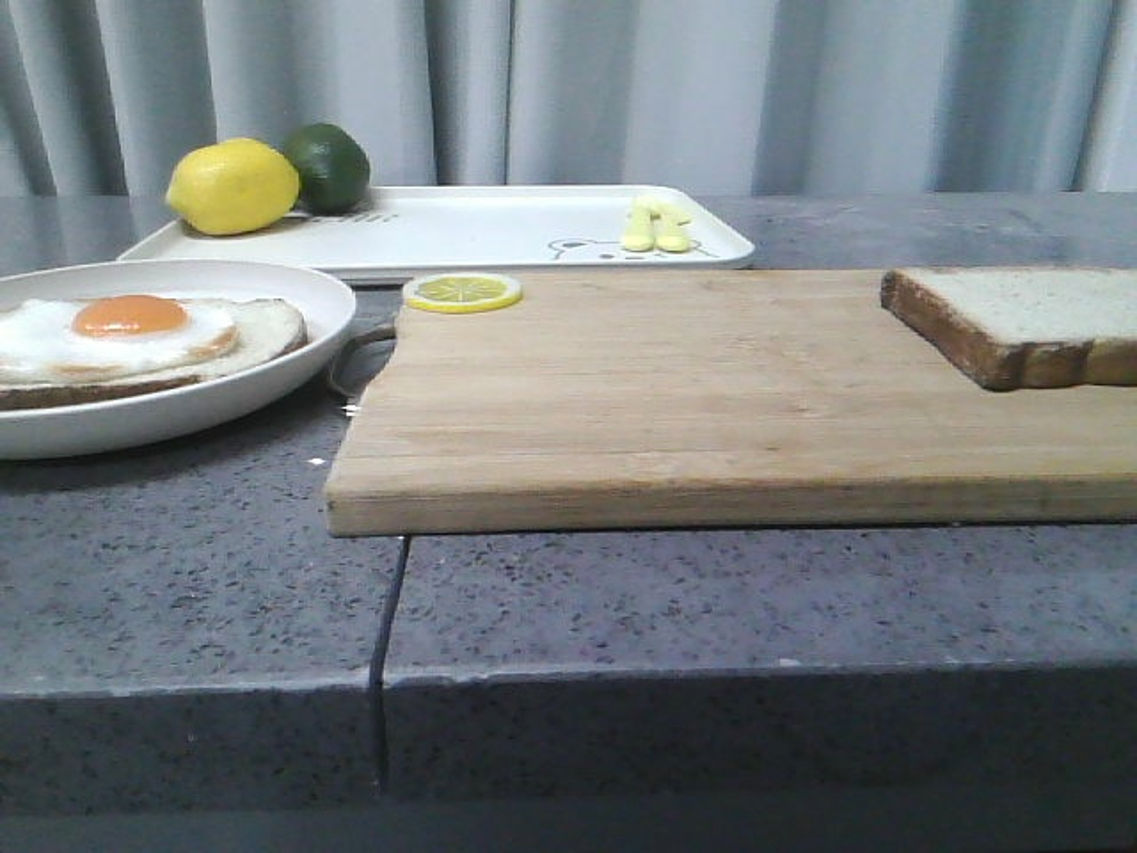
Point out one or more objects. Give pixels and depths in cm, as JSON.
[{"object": "yellow lemon", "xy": [222, 187], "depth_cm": 58.3}, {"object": "green lime", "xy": [333, 169], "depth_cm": 65.0}, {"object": "fried egg", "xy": [93, 334], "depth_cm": 33.9}, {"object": "grey pleated curtain", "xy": [100, 98], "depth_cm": 85.2}]
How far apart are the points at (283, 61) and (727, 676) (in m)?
0.77
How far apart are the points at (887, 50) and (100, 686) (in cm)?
82.3
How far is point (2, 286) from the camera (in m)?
0.41
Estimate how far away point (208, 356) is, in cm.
34.0
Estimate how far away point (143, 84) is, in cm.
76.5
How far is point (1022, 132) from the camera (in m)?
0.82
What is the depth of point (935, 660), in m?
0.21
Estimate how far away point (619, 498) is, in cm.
25.5
